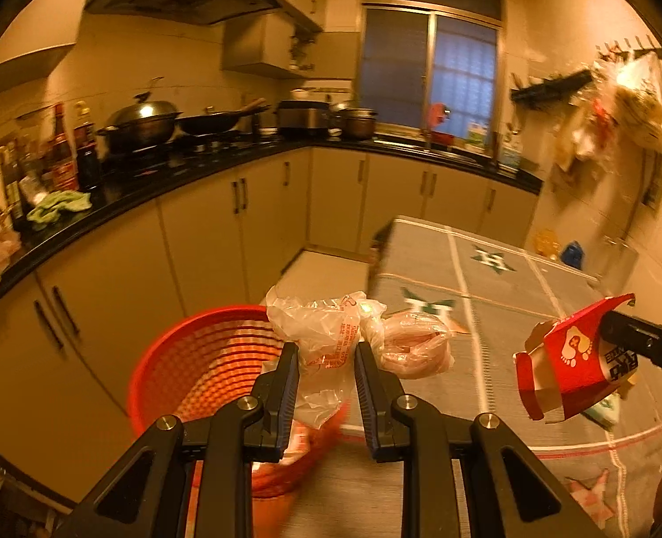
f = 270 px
Query: Estimate the distance from the camera to the surface at 167,152. Give it in m. Just the number.
Result: 0.828
Query: Let me know how far beyond the surface at 500,330 the surface at 508,234 sits along the viewing direction. Give it in m. Just the number.
Result: 1.086
Query: For the log: distance between the surface at 347,341 and the surface at 521,473 (m)? Just the number.
Result: 0.085
Query: Is the surface at 347,341 nearer to the camera than the surface at 485,157, or the other way round?
Result: surface at 347,341
Query: Range to the surface at 521,473 (m)? Just the number.
Result: 0.042
Query: Work out how far the surface at 508,290 is from the camera's viewpoint. Give it in m. Just the number.
Result: 0.389
